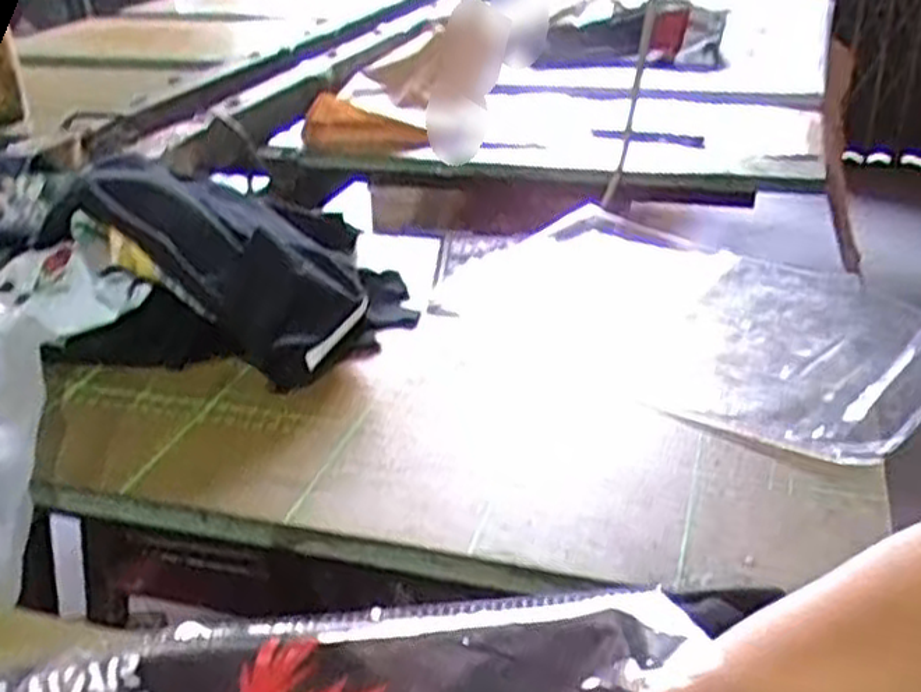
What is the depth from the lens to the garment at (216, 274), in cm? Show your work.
Edges: (33, 243), (408, 298)
True size across the view ≈ 28.8 cm
Apparent size = √((408 - 33)² + (298 - 243)²) = 379 px
Focal length ≈ 950 px
Distance = focal length · true size / apparent size = 950 · 28.8 / 379 = 72.2 cm
